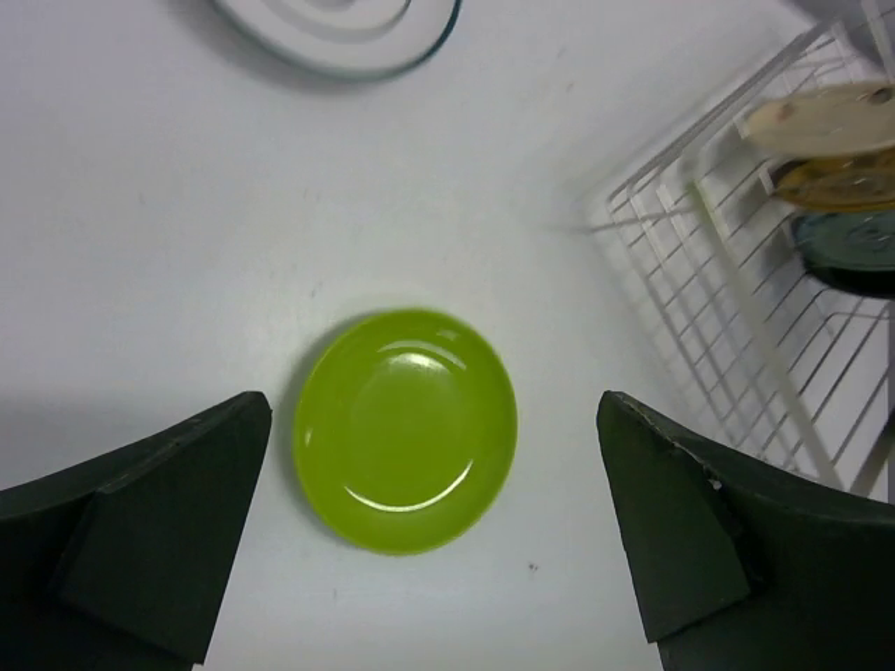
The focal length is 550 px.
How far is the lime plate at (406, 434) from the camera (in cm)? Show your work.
Real size ≈ 14.5 cm
Opposite edges: (320, 516), (489, 347)
Apparent size = sqrt((489 - 320)^2 + (516 - 347)^2) = 239 px
Distance from the camera = focal length * real size / apparent size = 550 * 14.5 / 239 = 33.4 cm
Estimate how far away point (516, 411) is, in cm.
38.7
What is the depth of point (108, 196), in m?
0.273
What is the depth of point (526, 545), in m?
0.387
